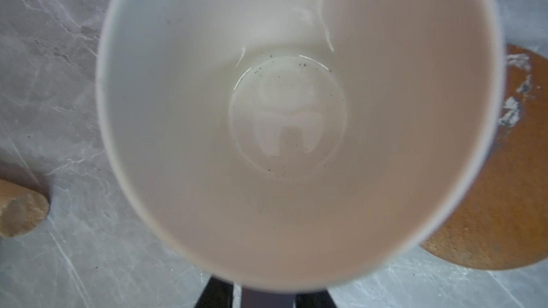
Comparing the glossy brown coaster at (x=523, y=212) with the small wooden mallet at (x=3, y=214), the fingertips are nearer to the glossy brown coaster.
